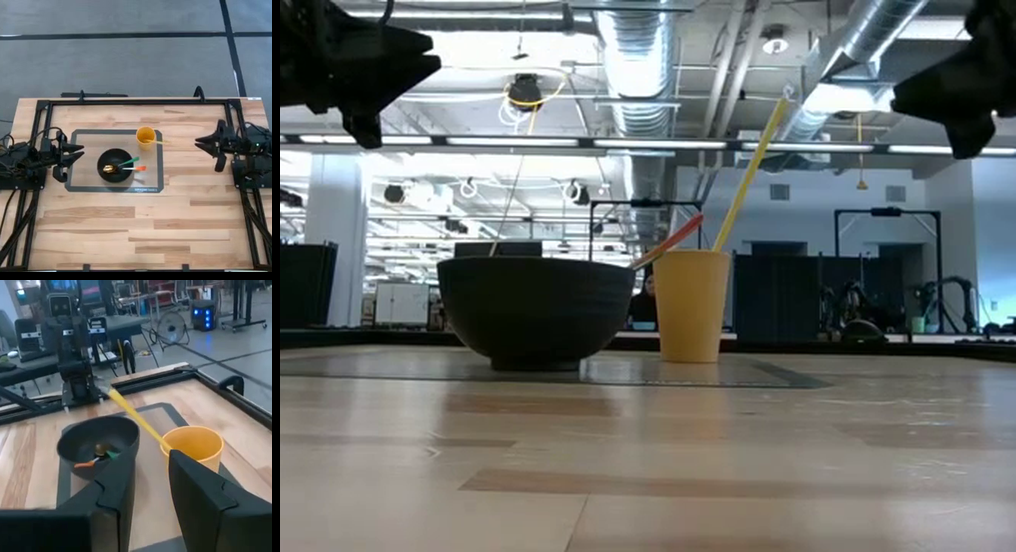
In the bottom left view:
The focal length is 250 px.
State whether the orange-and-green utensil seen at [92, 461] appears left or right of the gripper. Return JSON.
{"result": "left"}
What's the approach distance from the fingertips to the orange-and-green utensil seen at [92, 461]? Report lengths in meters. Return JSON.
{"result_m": 0.223}
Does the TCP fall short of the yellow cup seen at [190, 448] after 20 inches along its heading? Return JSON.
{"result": false}
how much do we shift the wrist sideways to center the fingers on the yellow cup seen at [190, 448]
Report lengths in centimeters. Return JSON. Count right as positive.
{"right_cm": 7.9}
